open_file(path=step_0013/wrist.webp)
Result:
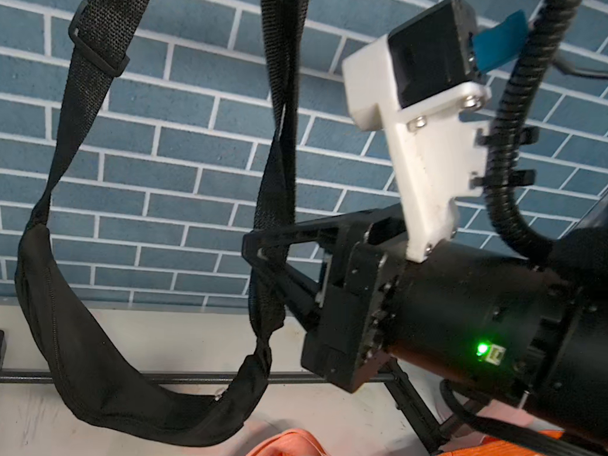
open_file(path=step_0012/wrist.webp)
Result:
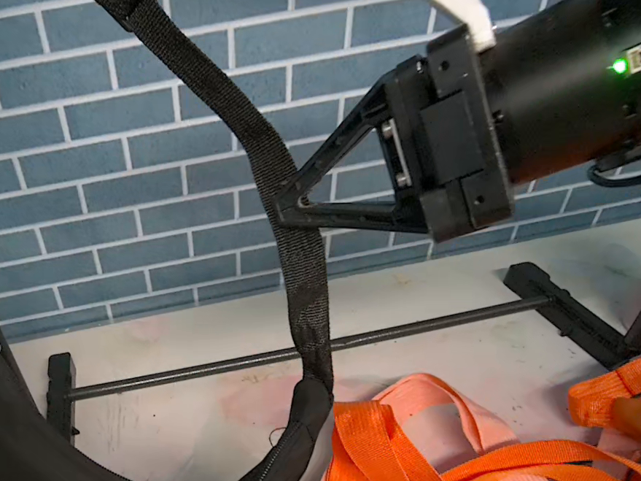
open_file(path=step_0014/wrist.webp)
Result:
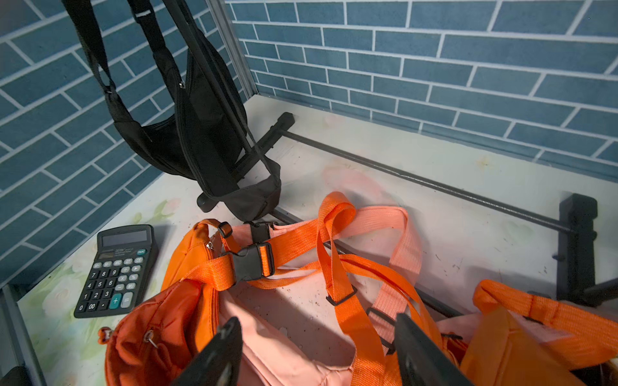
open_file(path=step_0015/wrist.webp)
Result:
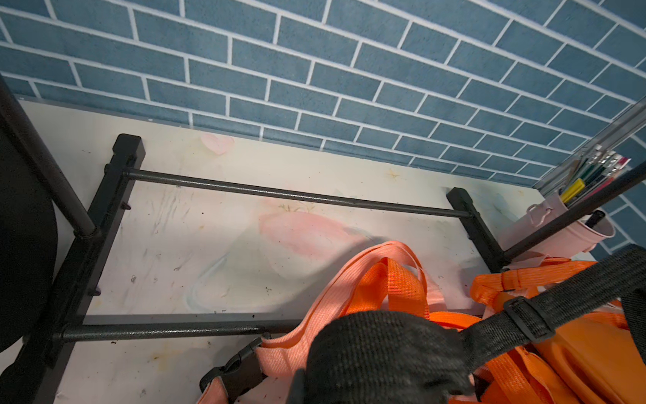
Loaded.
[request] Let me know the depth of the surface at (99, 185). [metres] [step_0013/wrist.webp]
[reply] about 0.438 m
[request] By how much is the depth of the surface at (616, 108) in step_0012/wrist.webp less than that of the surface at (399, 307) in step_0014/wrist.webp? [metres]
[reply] 0.082 m
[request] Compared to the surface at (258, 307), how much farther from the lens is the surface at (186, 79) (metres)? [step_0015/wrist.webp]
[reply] about 0.107 m
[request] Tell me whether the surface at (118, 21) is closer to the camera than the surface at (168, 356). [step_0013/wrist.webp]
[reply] yes
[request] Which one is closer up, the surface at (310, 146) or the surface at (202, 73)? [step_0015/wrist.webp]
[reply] the surface at (202, 73)
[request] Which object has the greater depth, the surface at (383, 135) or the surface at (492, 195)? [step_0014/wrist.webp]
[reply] the surface at (383, 135)
